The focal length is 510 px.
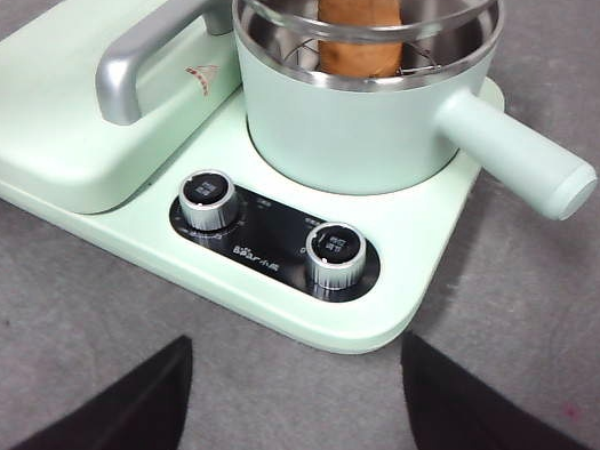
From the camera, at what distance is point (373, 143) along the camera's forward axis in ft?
0.96

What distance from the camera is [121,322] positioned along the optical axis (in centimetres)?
33.3

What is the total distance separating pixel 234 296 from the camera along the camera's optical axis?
28.7cm

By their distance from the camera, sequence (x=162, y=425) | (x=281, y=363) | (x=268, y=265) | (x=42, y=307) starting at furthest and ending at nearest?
(x=42, y=307) > (x=281, y=363) > (x=268, y=265) > (x=162, y=425)

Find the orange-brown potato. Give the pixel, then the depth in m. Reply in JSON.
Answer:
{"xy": [359, 7], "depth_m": 0.311}

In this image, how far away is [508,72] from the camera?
1.623ft

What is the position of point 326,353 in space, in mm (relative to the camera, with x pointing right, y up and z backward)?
(16, -79, -318)

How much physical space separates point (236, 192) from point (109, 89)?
0.10m

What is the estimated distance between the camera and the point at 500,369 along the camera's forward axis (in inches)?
12.26

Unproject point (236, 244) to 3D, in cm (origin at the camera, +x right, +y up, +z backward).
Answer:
(-3.8, -1.2, -30.1)

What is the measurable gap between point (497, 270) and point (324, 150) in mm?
152

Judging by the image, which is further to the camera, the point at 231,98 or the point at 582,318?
the point at 231,98

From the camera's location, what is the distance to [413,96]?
27.0 centimetres

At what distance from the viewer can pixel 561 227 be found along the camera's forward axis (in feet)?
1.24

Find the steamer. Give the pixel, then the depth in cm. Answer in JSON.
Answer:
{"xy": [353, 127], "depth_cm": 28.4}

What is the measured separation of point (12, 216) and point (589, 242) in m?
0.42

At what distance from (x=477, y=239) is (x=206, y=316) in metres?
0.20

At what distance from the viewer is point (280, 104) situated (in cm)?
29.5

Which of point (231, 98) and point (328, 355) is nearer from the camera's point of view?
point (328, 355)
